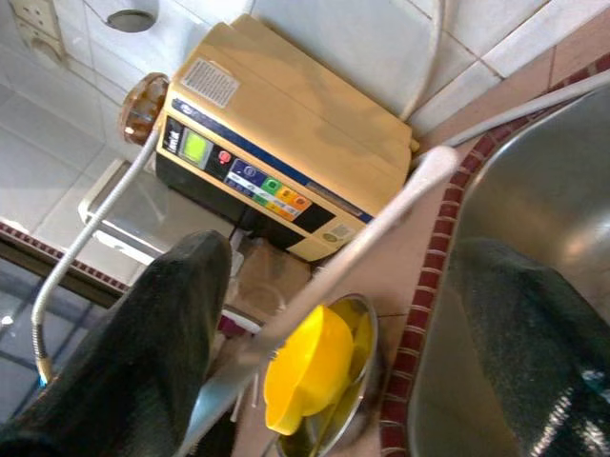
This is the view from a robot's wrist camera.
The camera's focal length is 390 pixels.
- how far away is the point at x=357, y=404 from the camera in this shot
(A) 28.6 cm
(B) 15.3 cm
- A
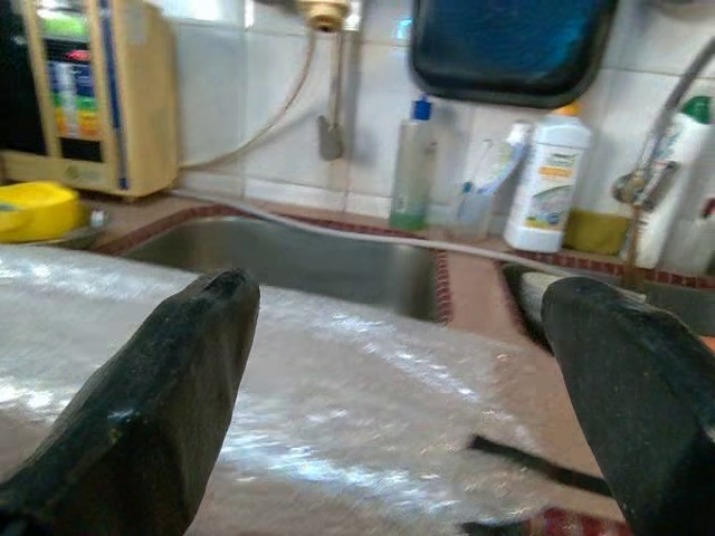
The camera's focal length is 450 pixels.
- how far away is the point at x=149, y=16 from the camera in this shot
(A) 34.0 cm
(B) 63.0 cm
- B
